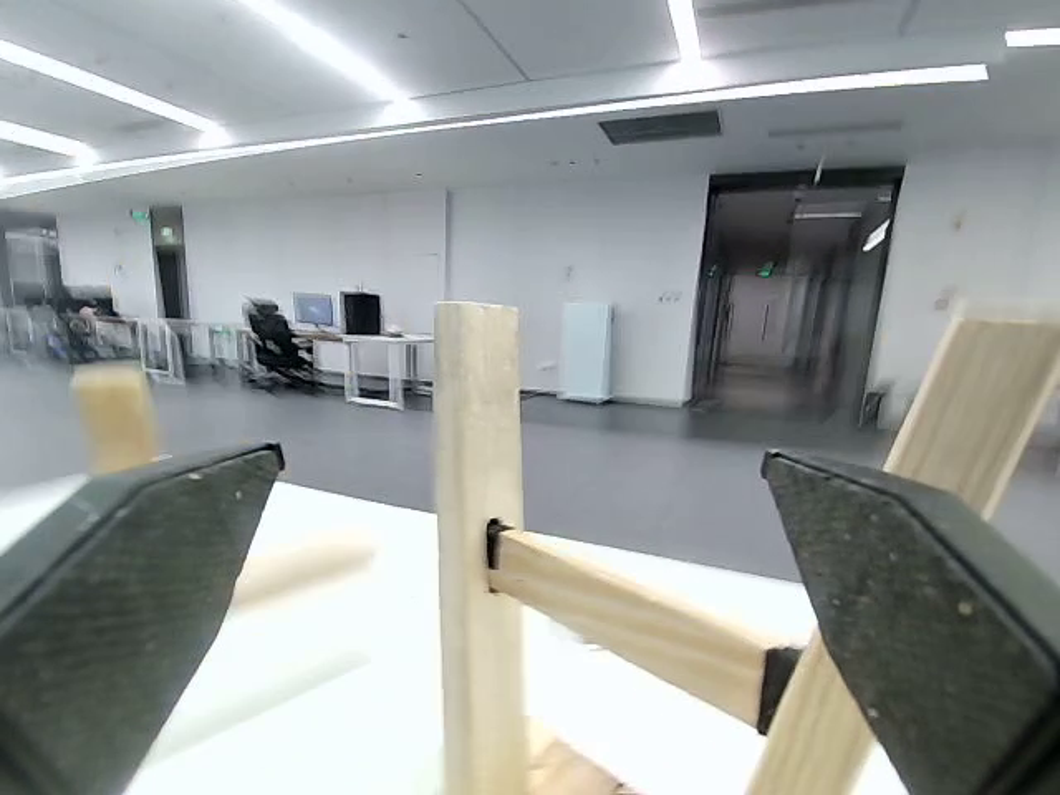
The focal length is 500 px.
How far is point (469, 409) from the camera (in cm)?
20.9
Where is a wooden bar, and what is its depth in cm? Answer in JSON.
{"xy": [693, 650], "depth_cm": 16.0}
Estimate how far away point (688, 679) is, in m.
0.162
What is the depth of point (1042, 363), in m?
0.095
